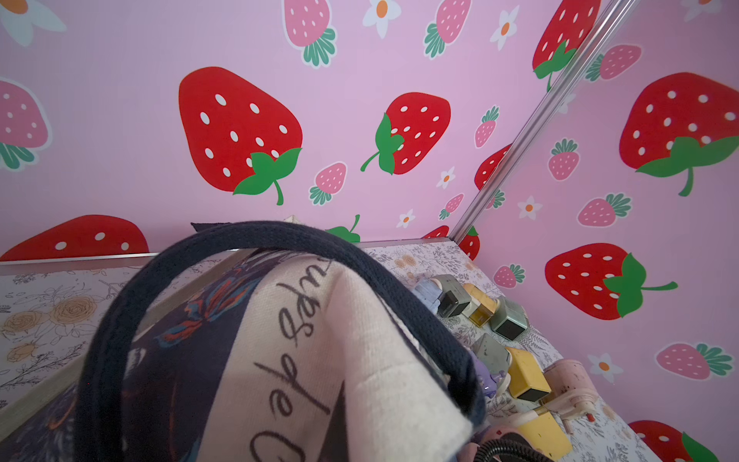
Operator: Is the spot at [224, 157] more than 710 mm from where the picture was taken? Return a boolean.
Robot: false
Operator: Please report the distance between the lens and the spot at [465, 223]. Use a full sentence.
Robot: The z-distance from the camera to the spot at [465, 223] is 823 mm.
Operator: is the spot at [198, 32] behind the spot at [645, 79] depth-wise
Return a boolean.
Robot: false
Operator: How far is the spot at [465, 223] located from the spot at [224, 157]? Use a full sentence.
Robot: Going straight from the spot at [465, 223] to the spot at [224, 157] covers 696 mm.
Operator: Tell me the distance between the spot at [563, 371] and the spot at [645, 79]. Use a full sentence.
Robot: The spot at [563, 371] and the spot at [645, 79] sit about 559 mm from each other.
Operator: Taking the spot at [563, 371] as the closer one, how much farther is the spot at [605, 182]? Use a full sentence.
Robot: Compared with the spot at [563, 371], the spot at [605, 182] is farther from the lens by 93 mm.
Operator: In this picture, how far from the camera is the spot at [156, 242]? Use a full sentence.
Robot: From the lens, the spot at [156, 242] is about 417 mm away.
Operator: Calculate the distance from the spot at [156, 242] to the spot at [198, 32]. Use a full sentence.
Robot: The vector from the spot at [156, 242] to the spot at [198, 32] has a length of 294 mm.
